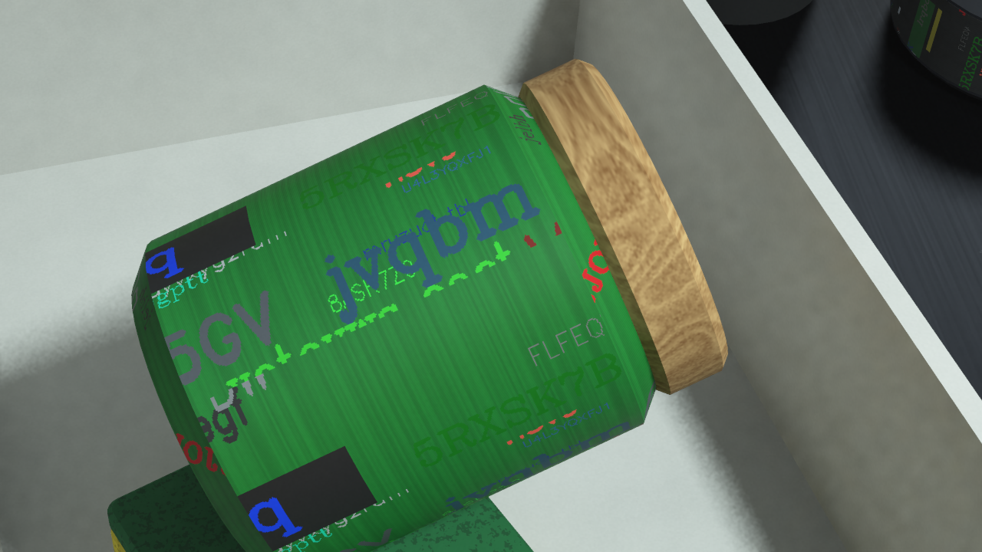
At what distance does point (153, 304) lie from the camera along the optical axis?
30.4 cm

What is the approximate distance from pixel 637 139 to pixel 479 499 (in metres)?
0.076

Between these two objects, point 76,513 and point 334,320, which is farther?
point 76,513

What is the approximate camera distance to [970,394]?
34.4 cm

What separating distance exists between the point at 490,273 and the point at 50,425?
0.545ft

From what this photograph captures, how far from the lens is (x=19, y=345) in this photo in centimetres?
43.3

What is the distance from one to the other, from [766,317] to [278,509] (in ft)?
0.535

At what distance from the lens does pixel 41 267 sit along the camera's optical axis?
0.452 meters

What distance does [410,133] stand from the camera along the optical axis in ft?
1.034

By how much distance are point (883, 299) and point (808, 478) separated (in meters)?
0.070

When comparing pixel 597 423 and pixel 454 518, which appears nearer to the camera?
pixel 597 423

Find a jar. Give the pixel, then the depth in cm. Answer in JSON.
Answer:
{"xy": [425, 317], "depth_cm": 29.5}

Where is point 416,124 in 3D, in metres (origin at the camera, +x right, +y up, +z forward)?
(-0.014, 0.028, 0.318)

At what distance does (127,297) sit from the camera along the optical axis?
1.466 feet

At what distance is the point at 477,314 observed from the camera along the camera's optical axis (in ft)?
0.968

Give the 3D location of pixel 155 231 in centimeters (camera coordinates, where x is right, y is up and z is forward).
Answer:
(-9.2, 1.2, 46.4)

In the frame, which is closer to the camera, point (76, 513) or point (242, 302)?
point (242, 302)

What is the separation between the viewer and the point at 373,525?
31.1 centimetres
